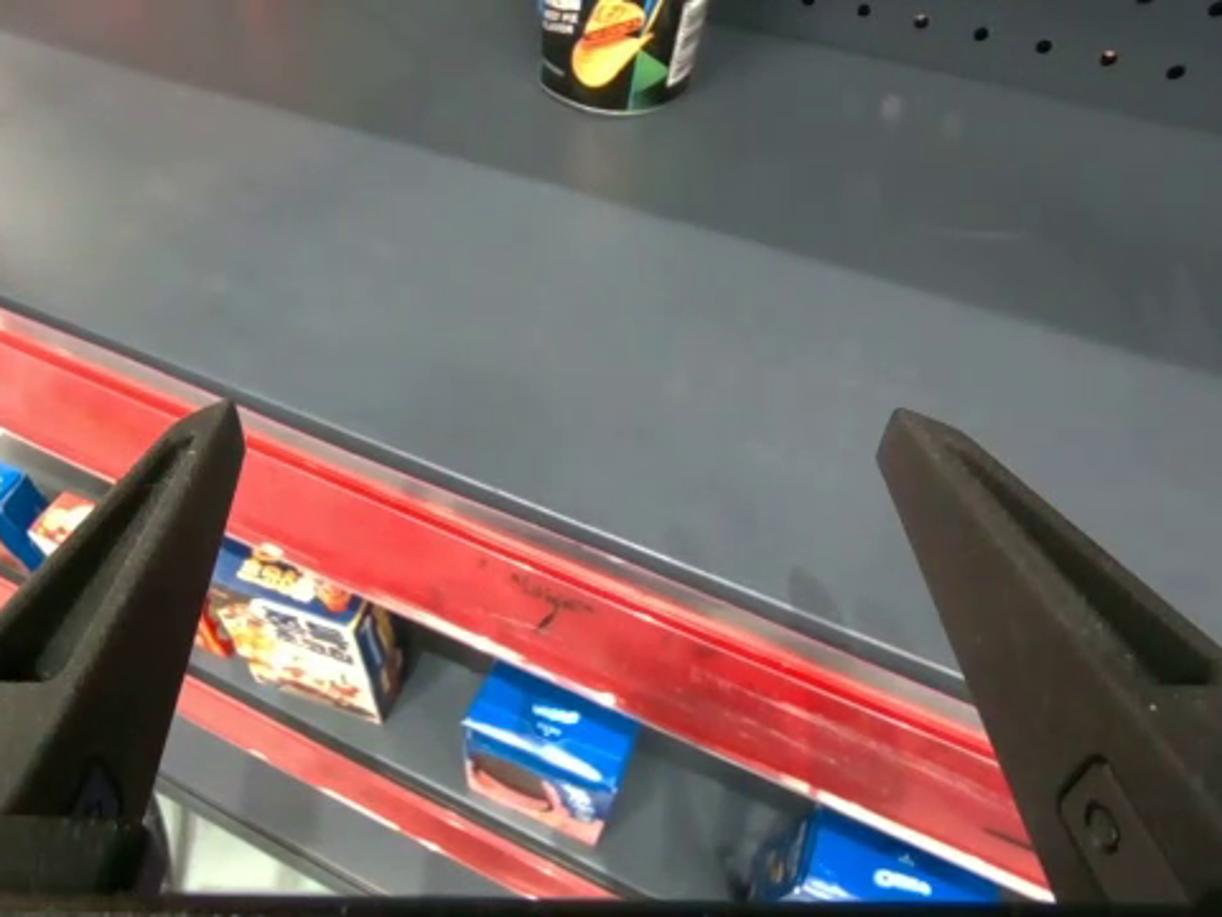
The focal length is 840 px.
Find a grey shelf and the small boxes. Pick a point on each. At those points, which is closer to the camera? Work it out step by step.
Grey shelf: at (719, 304), depth ≈ 31.9 cm
Small boxes: at (551, 739), depth ≈ 43.8 cm
Compare the depths: 31.9 < 43.8
Answer: grey shelf
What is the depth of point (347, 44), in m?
0.409
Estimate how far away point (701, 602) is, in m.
0.234
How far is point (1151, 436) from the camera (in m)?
0.284
